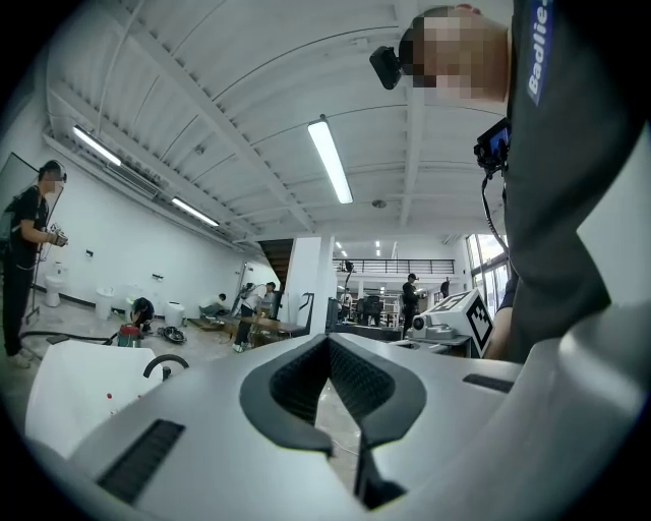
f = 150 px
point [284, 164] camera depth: 198.5 cm
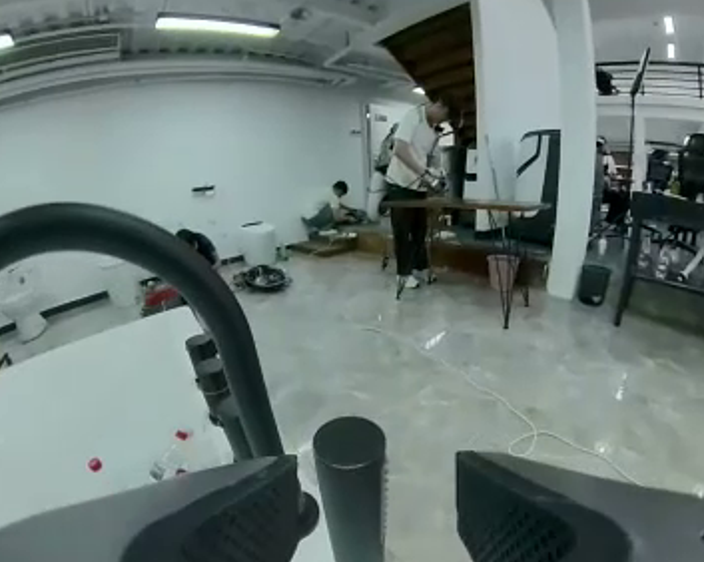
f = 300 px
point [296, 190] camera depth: 468.4 cm
